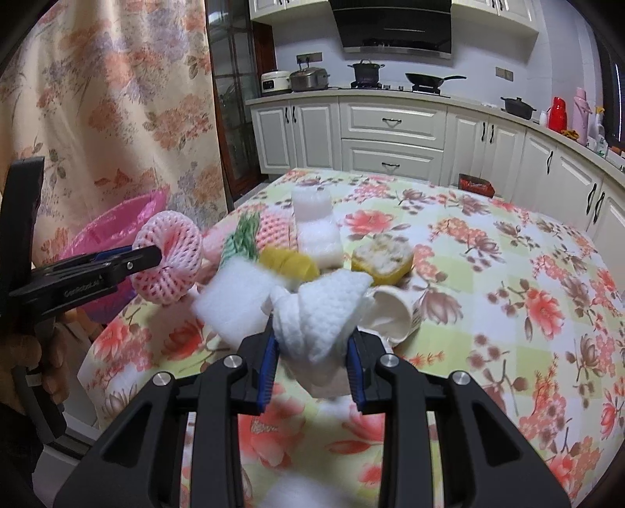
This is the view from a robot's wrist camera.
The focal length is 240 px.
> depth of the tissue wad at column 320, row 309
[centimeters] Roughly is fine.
10 centimeters
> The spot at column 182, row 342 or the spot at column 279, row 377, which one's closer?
The spot at column 279, row 377
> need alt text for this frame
A gripper holds a bunched white cloth over a floral-covered table in a kitchen.
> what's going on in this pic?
A black gripper with blue-edged jaws has a white textured cloth over a flowery table with sponges and scrubbers on it, while a hand at the left holds another gripper near a pink mesh puff.
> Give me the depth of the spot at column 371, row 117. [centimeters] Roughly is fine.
138 centimeters
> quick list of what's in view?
gripper jaws, white cloth, sponges, pink mesh puff, floral tablecloth, pots, cabinets, curtain
